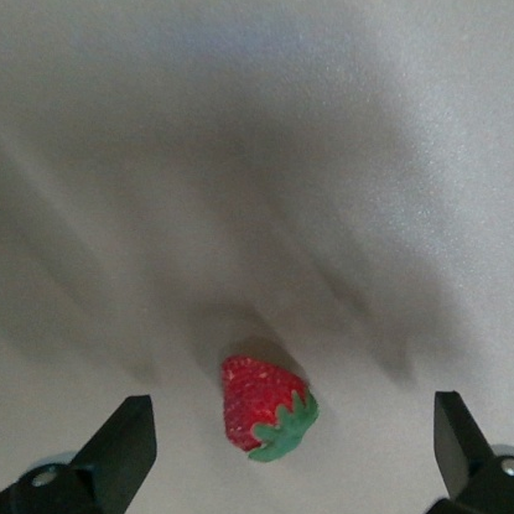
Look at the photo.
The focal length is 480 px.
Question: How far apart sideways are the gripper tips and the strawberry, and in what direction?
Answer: left by 0.8 cm

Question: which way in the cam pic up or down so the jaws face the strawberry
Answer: up

